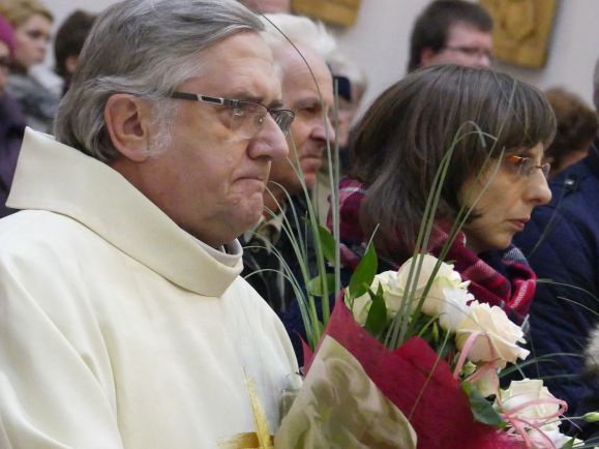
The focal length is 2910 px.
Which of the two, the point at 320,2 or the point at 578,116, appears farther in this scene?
the point at 320,2

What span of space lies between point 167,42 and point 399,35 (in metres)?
11.2

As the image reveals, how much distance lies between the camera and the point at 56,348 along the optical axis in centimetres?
484

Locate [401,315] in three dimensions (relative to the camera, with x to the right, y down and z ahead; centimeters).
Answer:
(19, 16, 526)

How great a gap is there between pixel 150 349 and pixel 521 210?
2.07m

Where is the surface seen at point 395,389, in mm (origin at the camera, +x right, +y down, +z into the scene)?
(168, 289, 5090)

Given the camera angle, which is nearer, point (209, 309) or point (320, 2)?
point (209, 309)

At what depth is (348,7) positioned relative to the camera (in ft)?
53.4

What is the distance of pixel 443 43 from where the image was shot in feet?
38.3

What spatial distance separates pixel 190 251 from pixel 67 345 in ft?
2.47

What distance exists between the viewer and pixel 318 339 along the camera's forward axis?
220 inches

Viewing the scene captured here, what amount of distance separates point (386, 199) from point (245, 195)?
1293 millimetres

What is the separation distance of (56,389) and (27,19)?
8.66 meters

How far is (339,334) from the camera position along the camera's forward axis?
513 cm

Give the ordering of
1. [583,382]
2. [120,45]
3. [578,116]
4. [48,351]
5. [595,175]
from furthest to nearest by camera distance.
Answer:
1. [578,116]
2. [595,175]
3. [583,382]
4. [120,45]
5. [48,351]

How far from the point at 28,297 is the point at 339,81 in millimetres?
5313

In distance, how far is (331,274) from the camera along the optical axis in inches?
224

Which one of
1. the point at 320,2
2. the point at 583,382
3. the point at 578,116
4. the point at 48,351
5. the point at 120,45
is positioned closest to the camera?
the point at 48,351

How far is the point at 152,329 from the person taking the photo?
17.5 ft

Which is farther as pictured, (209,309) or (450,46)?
(450,46)

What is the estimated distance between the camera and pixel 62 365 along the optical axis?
15.8 feet

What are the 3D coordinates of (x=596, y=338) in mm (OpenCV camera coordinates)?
(713, 275, 6989)

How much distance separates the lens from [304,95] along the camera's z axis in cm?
855
